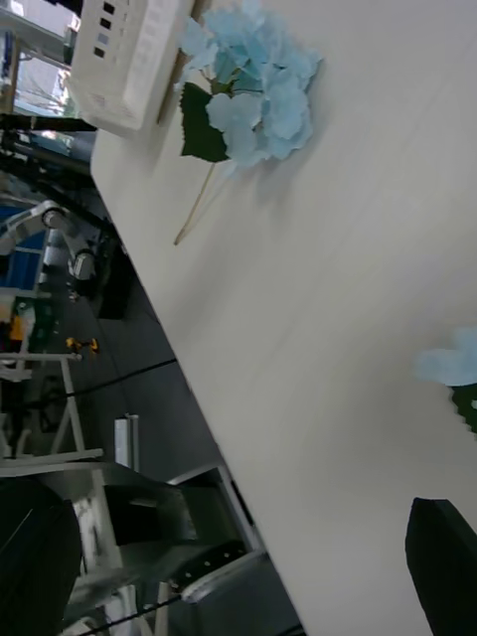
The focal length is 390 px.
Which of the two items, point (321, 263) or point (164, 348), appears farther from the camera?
point (164, 348)

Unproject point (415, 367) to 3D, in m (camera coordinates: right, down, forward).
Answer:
(0.132, 0.035, 0.281)

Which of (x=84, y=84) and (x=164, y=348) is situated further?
(x=164, y=348)

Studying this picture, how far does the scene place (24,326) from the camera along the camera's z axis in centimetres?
497.6

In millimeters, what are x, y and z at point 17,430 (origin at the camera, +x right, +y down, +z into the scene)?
(-2498, 1290, 4481)

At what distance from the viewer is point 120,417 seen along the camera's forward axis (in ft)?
8.507

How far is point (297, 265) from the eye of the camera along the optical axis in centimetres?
38.5

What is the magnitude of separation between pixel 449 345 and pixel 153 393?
218.1 centimetres

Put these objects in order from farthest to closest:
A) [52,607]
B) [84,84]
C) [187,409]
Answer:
1. [187,409]
2. [84,84]
3. [52,607]

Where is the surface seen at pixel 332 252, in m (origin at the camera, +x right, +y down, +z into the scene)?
(0.089, -0.060, 0.350)

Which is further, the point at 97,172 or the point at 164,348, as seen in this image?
the point at 164,348

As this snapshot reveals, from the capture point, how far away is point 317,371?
1.165 feet

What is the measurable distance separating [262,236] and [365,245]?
0.137 m

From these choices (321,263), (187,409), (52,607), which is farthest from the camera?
(187,409)

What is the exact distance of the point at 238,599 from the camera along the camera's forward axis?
1484mm

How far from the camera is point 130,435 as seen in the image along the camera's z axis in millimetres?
2420

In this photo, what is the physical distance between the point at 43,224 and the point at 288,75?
249.3 cm

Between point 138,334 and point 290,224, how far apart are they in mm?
2285

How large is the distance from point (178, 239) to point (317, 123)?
28.3cm

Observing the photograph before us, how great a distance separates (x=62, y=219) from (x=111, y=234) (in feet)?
3.820

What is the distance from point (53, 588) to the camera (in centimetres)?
8.9

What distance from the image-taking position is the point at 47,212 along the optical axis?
2467mm

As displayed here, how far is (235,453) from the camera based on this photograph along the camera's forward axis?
17.51 inches
